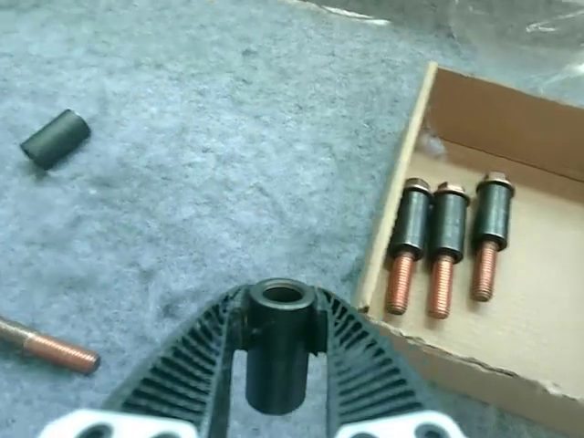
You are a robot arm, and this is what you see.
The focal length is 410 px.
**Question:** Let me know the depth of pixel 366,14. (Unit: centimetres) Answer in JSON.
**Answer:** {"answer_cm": 33}

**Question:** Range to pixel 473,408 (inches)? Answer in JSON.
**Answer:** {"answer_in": 7}

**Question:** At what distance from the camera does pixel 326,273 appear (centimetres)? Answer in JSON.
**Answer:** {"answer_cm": 21}

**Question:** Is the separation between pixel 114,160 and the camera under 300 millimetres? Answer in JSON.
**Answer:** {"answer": true}

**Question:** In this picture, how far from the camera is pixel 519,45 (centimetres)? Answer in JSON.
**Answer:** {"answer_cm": 32}

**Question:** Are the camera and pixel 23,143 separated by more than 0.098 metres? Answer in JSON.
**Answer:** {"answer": true}

